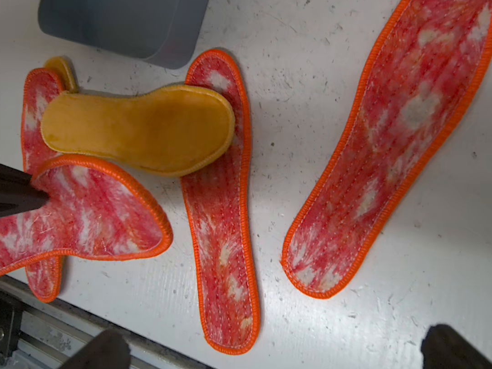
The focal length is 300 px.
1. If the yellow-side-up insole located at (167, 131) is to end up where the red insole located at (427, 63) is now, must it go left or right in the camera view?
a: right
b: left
a
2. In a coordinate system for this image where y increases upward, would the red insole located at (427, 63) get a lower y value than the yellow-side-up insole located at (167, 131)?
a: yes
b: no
b
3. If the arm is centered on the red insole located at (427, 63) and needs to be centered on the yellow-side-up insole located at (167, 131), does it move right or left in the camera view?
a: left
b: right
a
